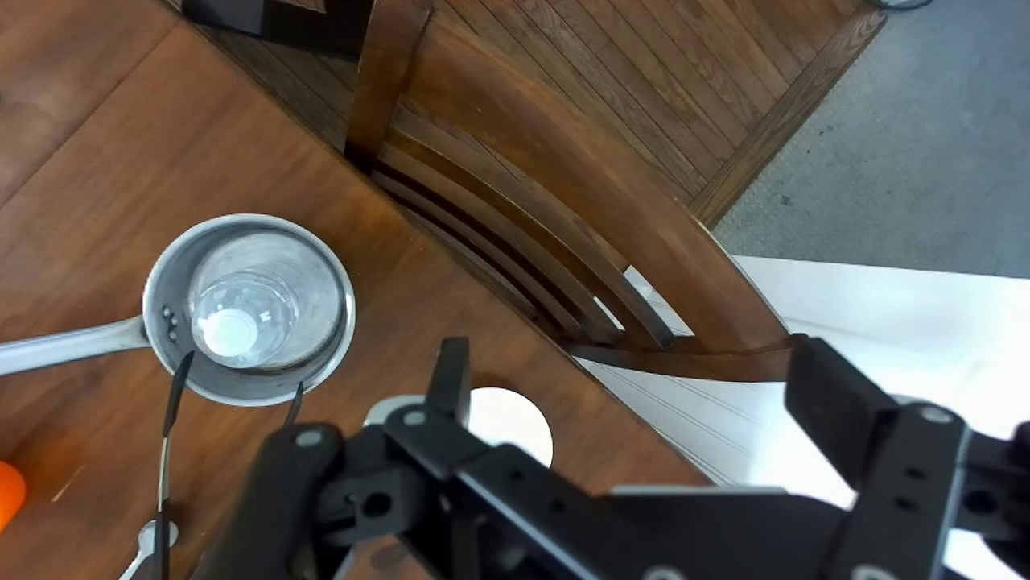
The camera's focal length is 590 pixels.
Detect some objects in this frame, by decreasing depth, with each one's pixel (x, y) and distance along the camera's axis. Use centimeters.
- metal saucepan: [321, 339], 56.0 cm
- wooden chair: [566, 221], 55.3 cm
- metal spoon: [146, 535], 54.8 cm
- orange ball: [13, 486], 49.7 cm
- clear plastic cup: [243, 319], 36.5 cm
- white round lid: [227, 333], 36.0 cm

